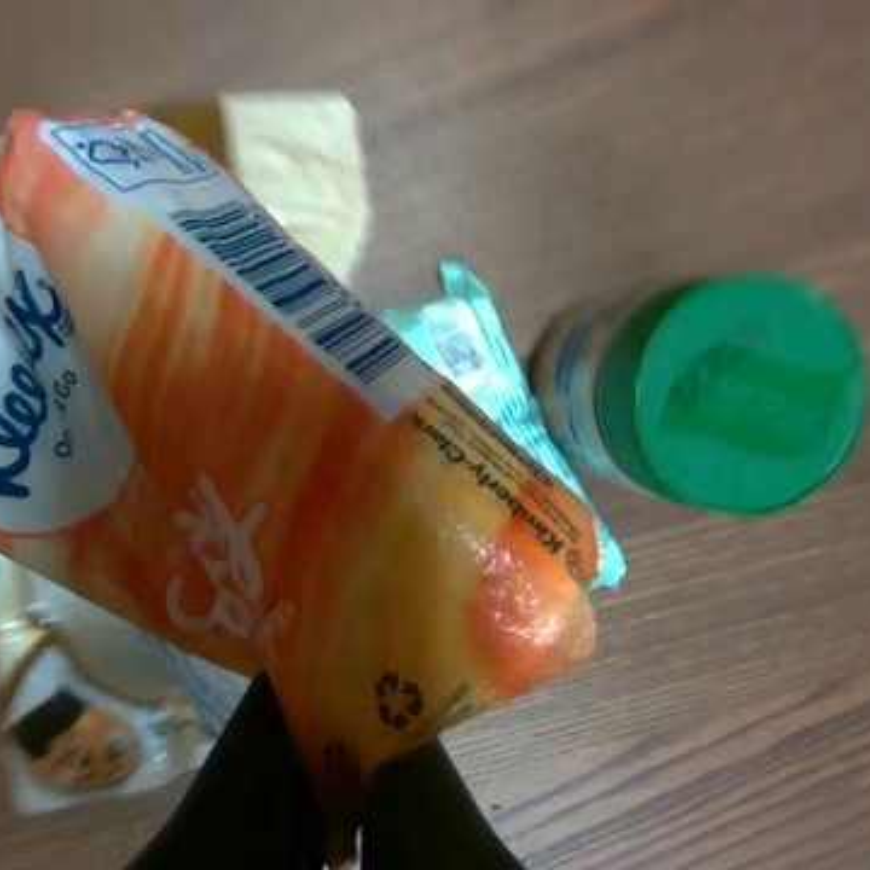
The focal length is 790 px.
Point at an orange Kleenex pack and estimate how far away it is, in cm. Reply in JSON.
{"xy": [184, 433], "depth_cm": 7.6}
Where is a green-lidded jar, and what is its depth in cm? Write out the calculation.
Location: (699, 385)
Endpoints: (680, 288), (730, 513)
Span in the image = √((730 - 680)² + (513 - 288)²) = 230 px
Physical span ≈ 6.2 cm
Distance = focal length × physical span / span in the image = 790 × 6.2 / 230 = 21.3 cm
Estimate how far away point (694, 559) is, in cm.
29.9
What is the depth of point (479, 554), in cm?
7.0
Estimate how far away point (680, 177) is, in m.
0.28
